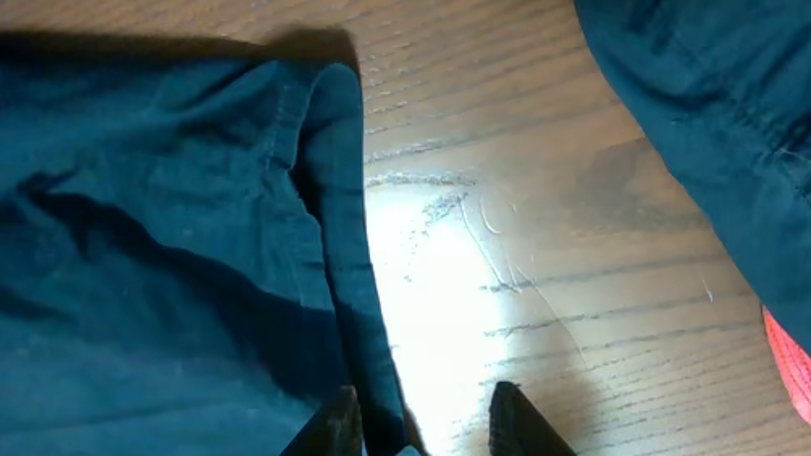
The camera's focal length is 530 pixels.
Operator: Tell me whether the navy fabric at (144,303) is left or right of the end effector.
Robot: Left.
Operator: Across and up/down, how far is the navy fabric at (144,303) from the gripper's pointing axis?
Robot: 0.13 meters to the left, then 0.06 meters down.
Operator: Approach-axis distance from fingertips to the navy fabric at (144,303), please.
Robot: 0.14 meters.
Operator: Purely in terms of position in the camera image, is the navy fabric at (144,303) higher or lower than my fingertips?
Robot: Higher.
